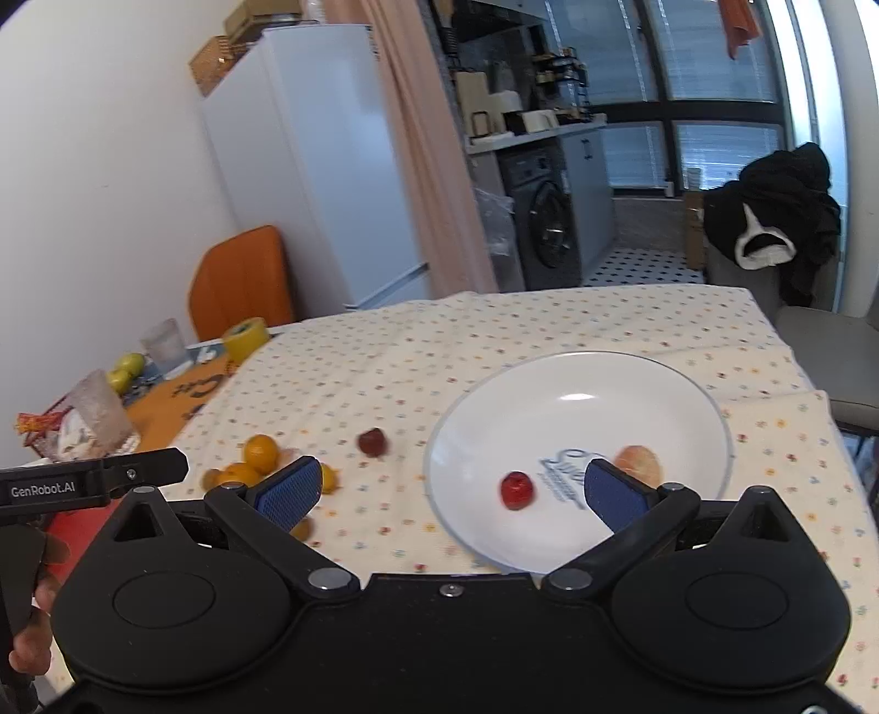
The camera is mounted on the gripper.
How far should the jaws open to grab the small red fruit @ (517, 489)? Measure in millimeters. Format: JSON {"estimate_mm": 23}
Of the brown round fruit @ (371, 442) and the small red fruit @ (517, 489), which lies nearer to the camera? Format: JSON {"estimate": "small red fruit"}
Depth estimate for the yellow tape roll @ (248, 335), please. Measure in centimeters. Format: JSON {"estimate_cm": 60.2}
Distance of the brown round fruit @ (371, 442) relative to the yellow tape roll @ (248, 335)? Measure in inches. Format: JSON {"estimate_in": 15.0}
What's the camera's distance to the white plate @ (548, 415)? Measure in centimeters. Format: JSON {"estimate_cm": 32.4}
